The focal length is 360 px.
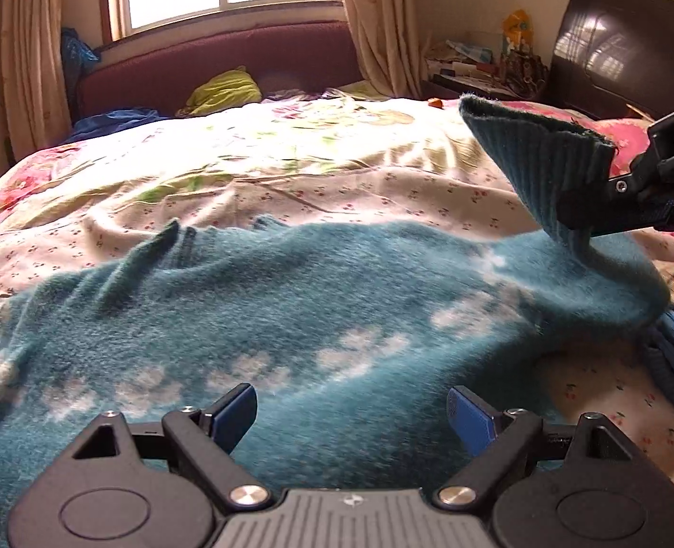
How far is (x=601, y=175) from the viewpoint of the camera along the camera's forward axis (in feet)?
0.400

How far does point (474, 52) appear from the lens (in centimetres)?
153.3

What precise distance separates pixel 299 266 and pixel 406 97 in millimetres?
1647

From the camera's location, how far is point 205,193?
1.405ft

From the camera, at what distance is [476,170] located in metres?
0.484

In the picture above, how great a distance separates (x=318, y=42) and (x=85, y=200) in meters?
1.653

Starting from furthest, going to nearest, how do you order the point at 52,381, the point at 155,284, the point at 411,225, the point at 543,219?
the point at 411,225, the point at 155,284, the point at 52,381, the point at 543,219

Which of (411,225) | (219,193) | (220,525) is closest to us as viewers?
(220,525)

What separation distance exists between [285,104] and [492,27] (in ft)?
4.578

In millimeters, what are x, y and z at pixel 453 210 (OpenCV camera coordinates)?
(134, -76, 395)

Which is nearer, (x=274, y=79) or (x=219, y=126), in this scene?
(x=219, y=126)

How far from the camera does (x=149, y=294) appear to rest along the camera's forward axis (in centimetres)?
26.9

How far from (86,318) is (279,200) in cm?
25.5

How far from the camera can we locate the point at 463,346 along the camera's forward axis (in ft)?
0.607

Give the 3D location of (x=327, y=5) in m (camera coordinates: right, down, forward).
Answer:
(-0.074, -1.565, 1.622)

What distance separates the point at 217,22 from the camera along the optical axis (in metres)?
1.579

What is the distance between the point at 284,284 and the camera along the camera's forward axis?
269 mm

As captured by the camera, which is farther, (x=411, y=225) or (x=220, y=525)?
(x=411, y=225)

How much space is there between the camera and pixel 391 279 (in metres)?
0.251

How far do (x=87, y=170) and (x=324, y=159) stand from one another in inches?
22.63

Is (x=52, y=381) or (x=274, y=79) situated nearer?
(x=52, y=381)

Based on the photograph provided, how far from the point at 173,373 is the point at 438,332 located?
17.5 cm

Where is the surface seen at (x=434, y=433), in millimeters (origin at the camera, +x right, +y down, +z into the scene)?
(46, 76, 154)
